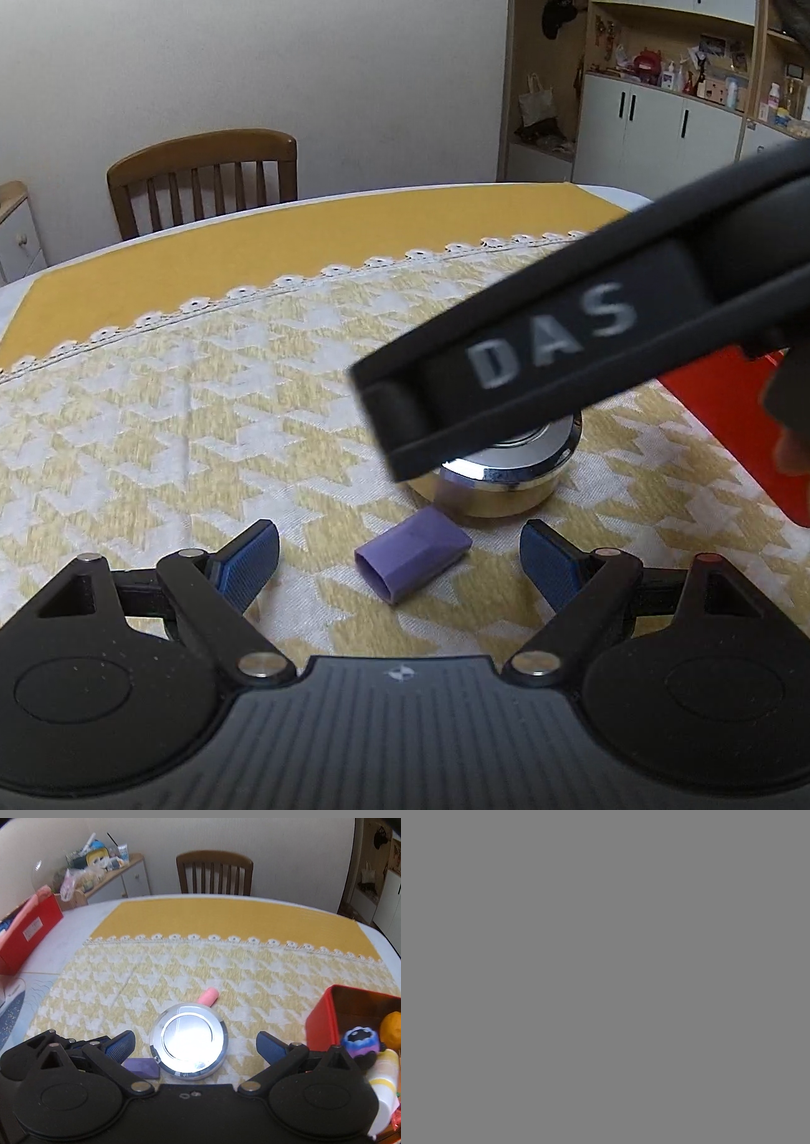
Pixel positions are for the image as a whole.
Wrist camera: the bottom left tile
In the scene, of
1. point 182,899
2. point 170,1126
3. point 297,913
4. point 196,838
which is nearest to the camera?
point 170,1126

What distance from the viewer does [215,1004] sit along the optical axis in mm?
235

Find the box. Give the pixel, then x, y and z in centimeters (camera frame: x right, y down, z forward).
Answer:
[323,1021], at (12.8, 3.2, 15.5)

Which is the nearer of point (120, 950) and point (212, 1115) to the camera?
point (212, 1115)

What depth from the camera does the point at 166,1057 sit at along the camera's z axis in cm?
16.4

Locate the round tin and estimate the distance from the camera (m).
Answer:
[189,1040], 0.169 m

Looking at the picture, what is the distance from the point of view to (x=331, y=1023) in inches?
5.46

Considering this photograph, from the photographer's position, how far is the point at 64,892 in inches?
18.12

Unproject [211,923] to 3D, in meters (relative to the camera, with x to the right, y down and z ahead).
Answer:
(0.028, -0.131, 0.352)

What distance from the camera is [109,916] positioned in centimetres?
42.3

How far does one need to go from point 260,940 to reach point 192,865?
874mm

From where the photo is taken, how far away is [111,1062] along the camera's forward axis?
68 millimetres

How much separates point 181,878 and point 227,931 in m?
0.861

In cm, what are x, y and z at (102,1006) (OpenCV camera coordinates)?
(-13.5, 2.5, 24.4)

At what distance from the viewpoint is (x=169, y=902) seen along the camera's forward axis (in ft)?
1.408

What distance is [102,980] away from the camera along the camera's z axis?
0.911 ft

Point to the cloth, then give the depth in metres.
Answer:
[175,973], 0.272 metres

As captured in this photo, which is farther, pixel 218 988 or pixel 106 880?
pixel 106 880

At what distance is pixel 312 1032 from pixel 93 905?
674mm

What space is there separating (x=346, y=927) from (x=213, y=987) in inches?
15.31
